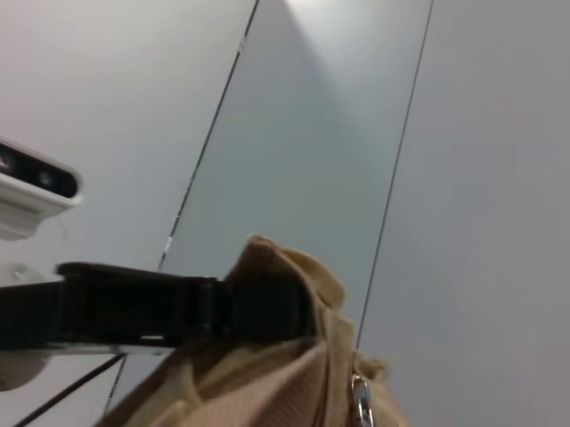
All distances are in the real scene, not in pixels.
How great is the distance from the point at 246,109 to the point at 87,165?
29.0 cm

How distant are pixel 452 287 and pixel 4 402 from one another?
1.991ft

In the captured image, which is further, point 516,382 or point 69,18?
point 69,18

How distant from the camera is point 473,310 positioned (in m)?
0.538

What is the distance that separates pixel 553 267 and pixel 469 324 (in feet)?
0.310

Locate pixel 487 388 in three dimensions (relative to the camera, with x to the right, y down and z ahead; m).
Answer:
(0.180, 0.159, 0.498)

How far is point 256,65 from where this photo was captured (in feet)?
3.283

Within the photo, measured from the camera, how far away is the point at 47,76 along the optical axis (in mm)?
773

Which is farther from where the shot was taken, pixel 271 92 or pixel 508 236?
pixel 271 92

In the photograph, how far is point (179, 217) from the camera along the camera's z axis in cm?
95.7

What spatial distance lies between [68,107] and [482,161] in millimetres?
582

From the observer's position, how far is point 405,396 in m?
0.544

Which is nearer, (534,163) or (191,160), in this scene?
(534,163)

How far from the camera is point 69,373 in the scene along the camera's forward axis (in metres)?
0.802

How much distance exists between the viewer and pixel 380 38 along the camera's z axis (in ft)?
2.653

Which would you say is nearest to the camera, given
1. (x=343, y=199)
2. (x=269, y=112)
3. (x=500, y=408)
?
(x=500, y=408)

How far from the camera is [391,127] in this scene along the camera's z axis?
2.358 ft

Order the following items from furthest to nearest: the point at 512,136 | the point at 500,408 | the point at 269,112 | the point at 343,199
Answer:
the point at 269,112
the point at 343,199
the point at 512,136
the point at 500,408

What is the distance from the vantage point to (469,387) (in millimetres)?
509

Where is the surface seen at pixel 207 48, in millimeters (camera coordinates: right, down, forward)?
(-154, -306, 995)

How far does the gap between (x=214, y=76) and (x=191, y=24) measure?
0.319ft

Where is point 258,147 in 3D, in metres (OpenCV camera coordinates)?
(-0.054, -0.112, 0.891)

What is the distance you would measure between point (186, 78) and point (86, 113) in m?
0.208
